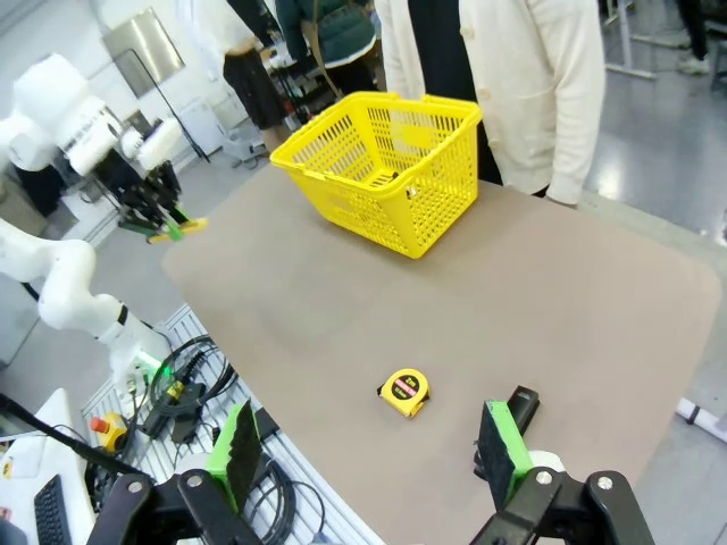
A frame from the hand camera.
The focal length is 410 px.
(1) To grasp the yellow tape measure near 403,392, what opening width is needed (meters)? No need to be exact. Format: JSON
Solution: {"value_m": 0.06}
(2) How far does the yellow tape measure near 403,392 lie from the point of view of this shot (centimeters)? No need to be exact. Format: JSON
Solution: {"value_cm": 53}
